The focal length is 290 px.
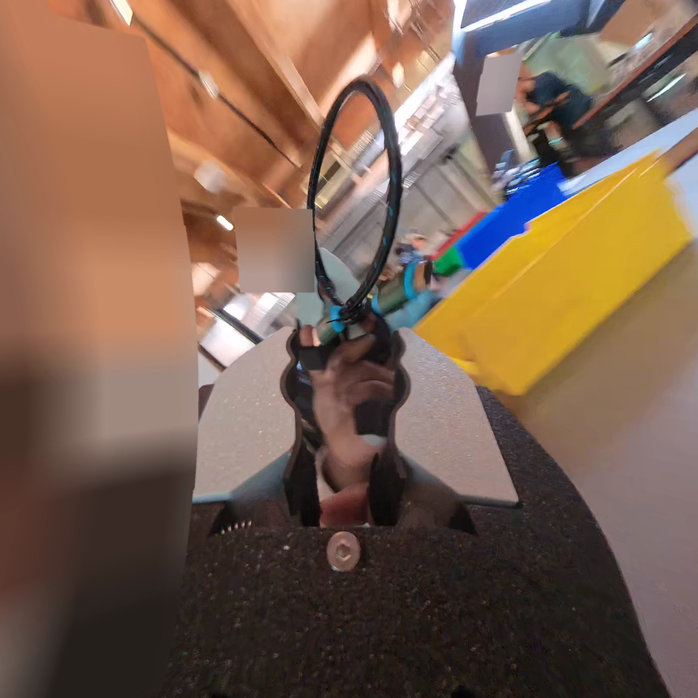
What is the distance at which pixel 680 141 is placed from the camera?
0.489 meters

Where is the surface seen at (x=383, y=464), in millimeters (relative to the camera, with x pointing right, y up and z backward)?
(27, -89, -226)

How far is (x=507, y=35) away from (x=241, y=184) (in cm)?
379.2

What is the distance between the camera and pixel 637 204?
0.300 meters

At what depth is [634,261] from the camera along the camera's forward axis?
31.0 centimetres

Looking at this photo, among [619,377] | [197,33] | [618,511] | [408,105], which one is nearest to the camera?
[618,511]

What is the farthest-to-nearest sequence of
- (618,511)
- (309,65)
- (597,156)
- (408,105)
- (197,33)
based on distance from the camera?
(408,105) > (309,65) > (597,156) > (197,33) > (618,511)

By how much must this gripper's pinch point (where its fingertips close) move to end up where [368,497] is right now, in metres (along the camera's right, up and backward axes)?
(0.016, -0.118, -0.073)

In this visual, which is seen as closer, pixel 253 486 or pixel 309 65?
pixel 253 486

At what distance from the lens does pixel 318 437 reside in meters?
0.352

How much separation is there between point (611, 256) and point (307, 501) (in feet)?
1.245

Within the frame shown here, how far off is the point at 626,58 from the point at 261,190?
3.921 meters

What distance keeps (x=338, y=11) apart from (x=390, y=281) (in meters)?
4.685

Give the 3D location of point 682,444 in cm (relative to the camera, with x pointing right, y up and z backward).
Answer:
(19.5, -5.6, -17.1)

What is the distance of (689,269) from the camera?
28.1cm

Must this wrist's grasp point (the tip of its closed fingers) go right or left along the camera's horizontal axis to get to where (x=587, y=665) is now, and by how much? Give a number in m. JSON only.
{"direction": "right", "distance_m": 0.034}

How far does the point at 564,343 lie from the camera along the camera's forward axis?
1.040 ft

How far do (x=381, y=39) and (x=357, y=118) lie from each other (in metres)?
1.040

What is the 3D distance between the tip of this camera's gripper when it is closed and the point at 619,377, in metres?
0.249

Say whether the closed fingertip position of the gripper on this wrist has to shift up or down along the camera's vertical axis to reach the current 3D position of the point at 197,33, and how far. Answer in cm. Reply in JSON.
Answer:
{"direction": "up", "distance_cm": 258.6}

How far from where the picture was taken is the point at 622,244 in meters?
0.306

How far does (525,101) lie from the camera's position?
3.598 m

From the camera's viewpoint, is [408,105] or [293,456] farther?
[408,105]

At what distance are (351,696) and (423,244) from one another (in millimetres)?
4189

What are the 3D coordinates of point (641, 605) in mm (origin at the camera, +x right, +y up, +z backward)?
(132, -116, -132)

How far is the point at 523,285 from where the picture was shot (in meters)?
0.302

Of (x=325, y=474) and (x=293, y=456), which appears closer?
(x=293, y=456)
